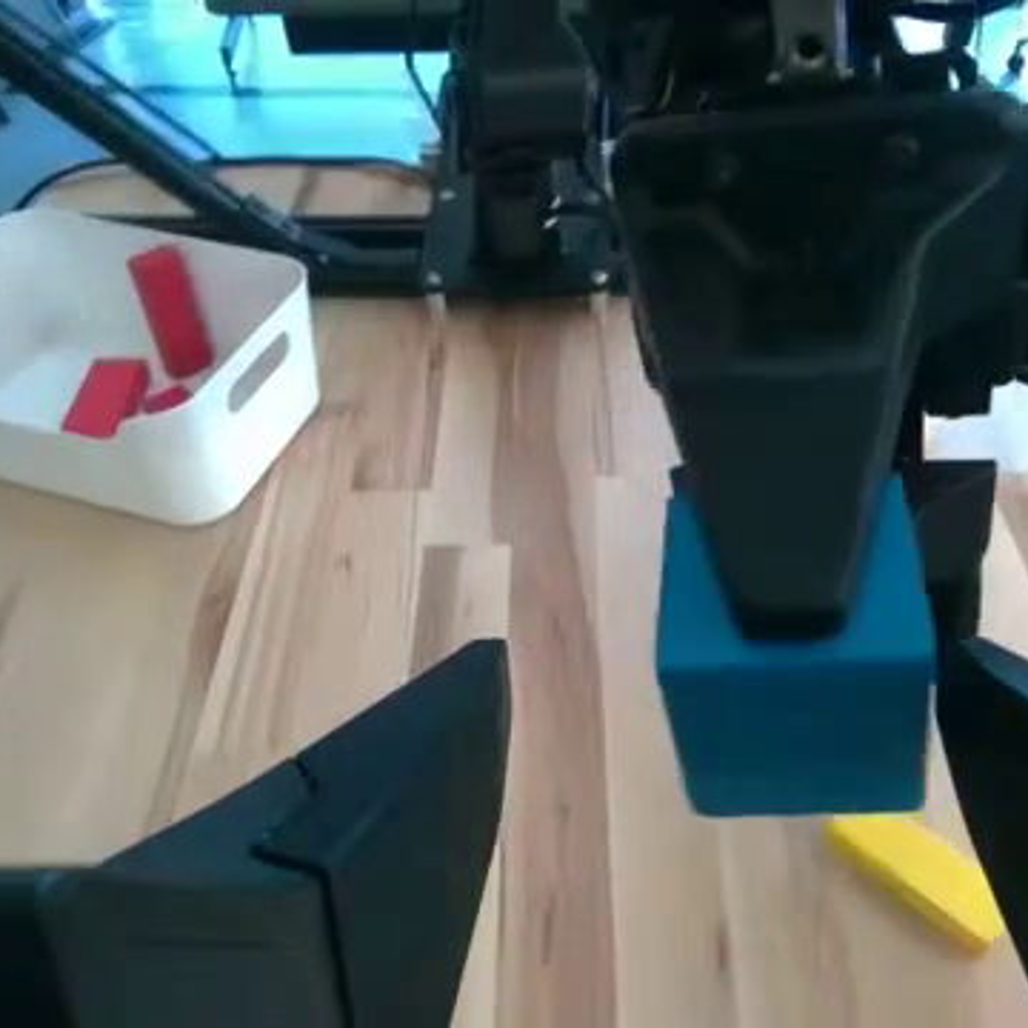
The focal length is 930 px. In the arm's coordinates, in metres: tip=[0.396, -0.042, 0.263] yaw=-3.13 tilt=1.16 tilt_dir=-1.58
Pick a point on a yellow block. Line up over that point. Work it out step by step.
Yellow block: pixel (915, 883)
Going straight down, the gripper lands at: (737, 671)
Offset right in the image ≈ 0.104 m
Offset up in the image ≈ 0.091 m (measured parallel to the ground, though from here the point appears below the landing spot)
Image right, in the arm's axes = (cos(yaw), sin(yaw)) = (cos(-3.13), sin(-3.13)) = (-1.000, -0.012)
Image up, in the arm's axes = (-sin(yaw), cos(yaw)) = (0.012, -1.000)
Move = offset right × image right + offset up × image up = 0.104 × (-1.000, -0.012) + 0.091 × (0.012, -1.000) = (-0.103, -0.092) m
Target = tip + move = (0.396, -0.042) + (-0.103, -0.092) = (0.293, -0.134) m
Distance to move = √((-0.103)² + (-0.092)²) = 0.138 m
Lined up already (within 0.02 m)? 0.138 ≥ 0.02, so no
